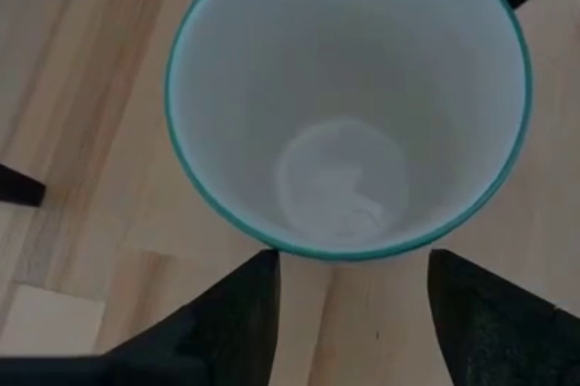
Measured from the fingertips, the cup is 8.3 cm away.
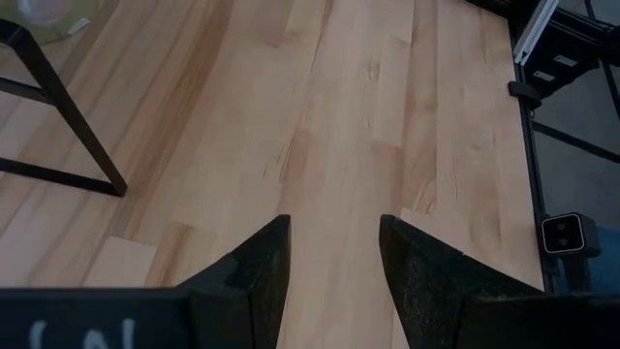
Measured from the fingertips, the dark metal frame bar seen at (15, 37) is 15.6 cm away.
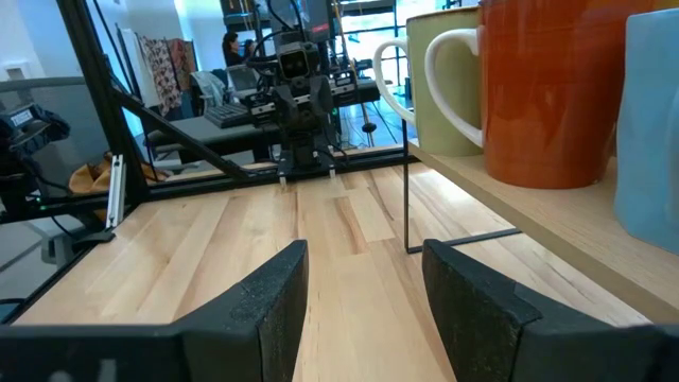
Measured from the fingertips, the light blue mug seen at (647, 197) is 13.5 cm away.
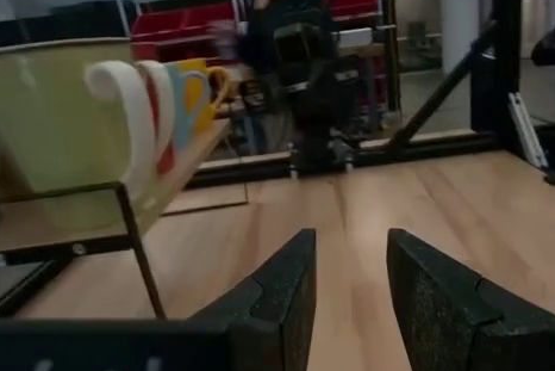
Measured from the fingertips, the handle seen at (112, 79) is 20.2 cm away.
